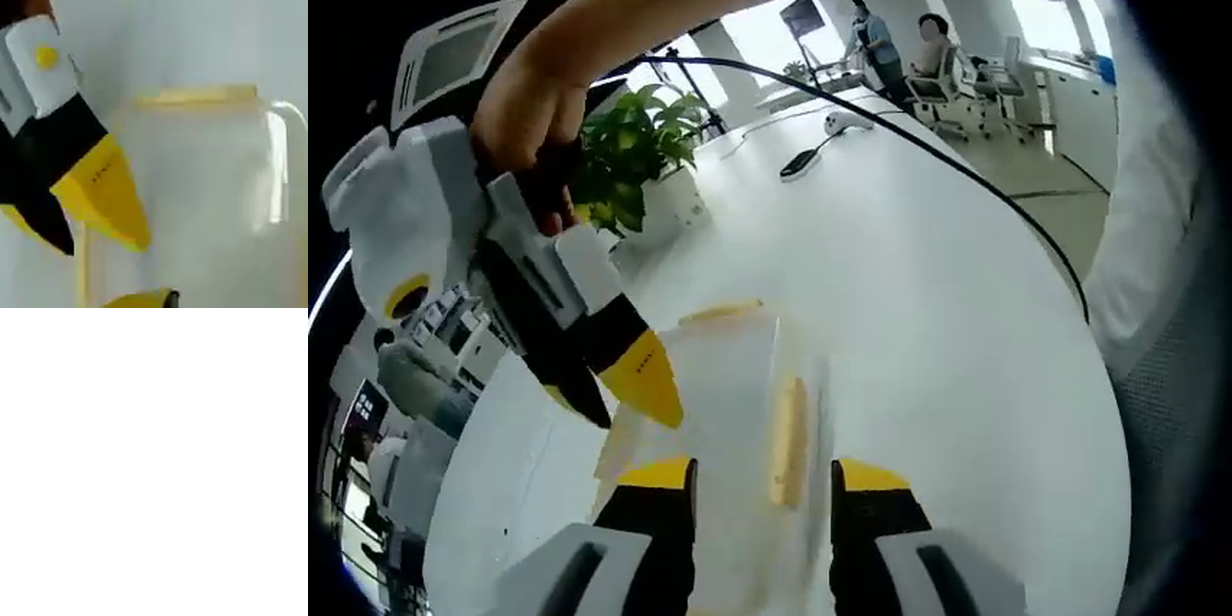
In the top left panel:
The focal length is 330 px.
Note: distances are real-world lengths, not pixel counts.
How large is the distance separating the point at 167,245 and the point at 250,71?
137 millimetres

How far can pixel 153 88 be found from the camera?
252mm

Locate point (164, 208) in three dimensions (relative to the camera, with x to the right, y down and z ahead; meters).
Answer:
(0.006, 0.037, 0.223)

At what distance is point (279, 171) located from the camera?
19.9 cm

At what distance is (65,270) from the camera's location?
0.789 ft

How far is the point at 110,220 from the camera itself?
0.421 feet

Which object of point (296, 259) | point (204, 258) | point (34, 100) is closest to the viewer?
point (34, 100)

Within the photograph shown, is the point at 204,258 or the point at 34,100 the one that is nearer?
the point at 34,100

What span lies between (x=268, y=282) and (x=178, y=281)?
2.35 inches

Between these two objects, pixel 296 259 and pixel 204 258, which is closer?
pixel 296 259

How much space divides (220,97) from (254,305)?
145mm

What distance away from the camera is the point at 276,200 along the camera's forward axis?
0.641 ft

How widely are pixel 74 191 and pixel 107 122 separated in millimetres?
144

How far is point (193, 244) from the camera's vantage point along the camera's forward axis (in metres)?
0.209

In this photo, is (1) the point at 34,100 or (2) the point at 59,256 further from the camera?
(2) the point at 59,256

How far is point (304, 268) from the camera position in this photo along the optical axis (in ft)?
0.582

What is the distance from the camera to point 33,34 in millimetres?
102

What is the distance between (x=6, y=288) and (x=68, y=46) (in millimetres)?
230

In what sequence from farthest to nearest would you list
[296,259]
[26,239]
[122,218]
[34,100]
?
[26,239]
[296,259]
[122,218]
[34,100]

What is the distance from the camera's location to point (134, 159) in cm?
24.1

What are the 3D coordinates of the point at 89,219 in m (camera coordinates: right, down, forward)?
(-0.027, 0.026, 0.132)

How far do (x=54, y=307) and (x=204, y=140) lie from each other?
0.178 meters

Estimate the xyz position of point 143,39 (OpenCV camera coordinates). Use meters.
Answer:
(-0.012, -0.097, 0.270)
